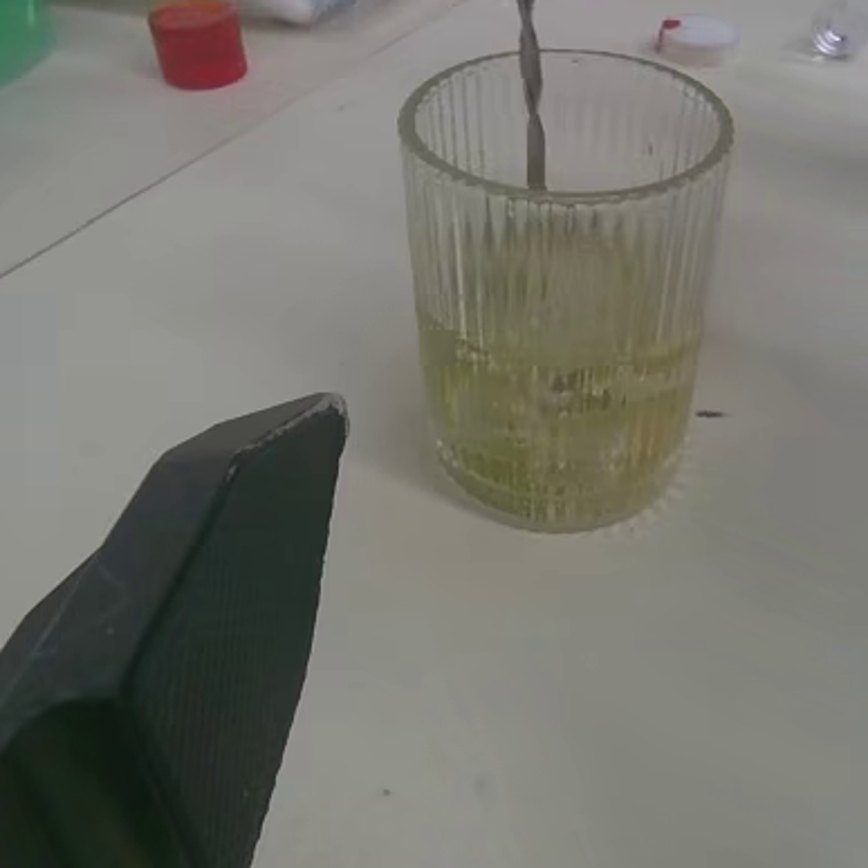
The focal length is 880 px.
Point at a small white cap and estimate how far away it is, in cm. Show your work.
Position in the image: (689, 39)
Opposite edges: (658, 41), (736, 41)
Size in pixels = 736 − 658 = 78 px
Actual size ≈ 3.8 cm
Distance = focal length × actual size ÷ size in pixels = 880 × 3.8 ÷ 78 = 42.9 cm
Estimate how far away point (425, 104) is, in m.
0.182
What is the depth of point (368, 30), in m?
0.444
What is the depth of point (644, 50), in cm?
42.9
